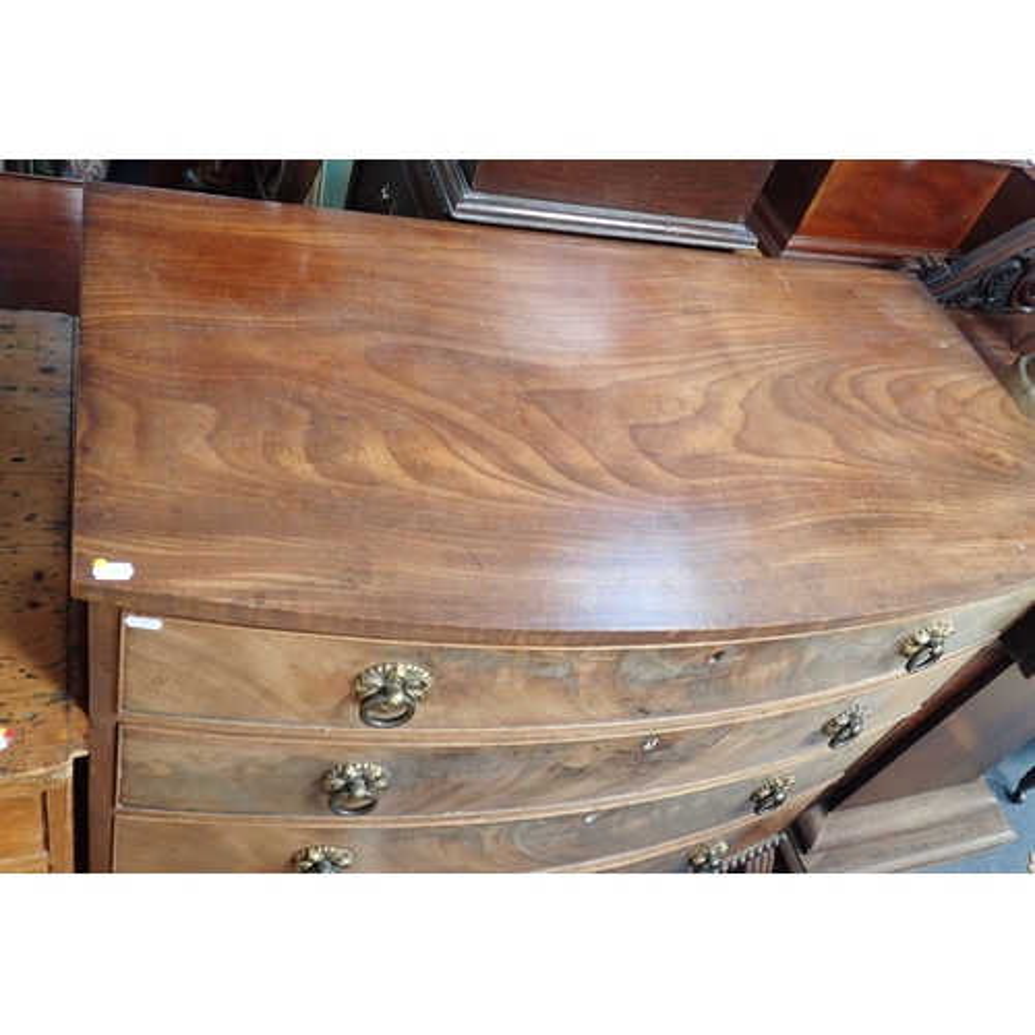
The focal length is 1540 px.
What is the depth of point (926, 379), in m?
1.894
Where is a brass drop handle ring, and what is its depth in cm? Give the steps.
Position in the image: (392, 692)
Edges: (361, 711), (429, 673)
Span in pixels = √((429 - 361)² + (711 - 673)²) = 78 px
Real span ≈ 7.6 cm
Distance = focal length · real span / span in pixels = 1540 · 7.6 / 78 = 150.1 cm
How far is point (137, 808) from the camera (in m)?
1.608
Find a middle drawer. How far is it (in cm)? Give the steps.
Position in the image: (472, 766)
Edges: (119, 791), (926, 698)
Span in pixels = √((926 - 119)² + (791 - 698)²) = 812 px
Real span ≈ 88.6 cm
Distance = focal length · real span / span in pixels = 1540 · 88.6 / 812 = 168.0 cm
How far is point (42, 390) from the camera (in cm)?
172.5
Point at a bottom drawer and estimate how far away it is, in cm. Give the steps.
Position in the image: (456, 841)
Edges: (114, 860), (860, 748)
Span in pixels = √((860 - 114)² + (860 - 748)²) = 754 px
Real span ≈ 89.5 cm
Distance = focal length · real span / span in pixels = 1540 · 89.5 / 754 = 182.8 cm
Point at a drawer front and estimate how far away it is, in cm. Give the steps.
Position in the image: (506, 675)
Edges: (121, 688), (1015, 613)
Span in pixels = √((1015 - 121)² + (688 - 613)²) = 897 px
Real span ≈ 91.0 cm
Distance = focal length · real span / span in pixels = 1540 · 91.0 / 897 = 156.2 cm
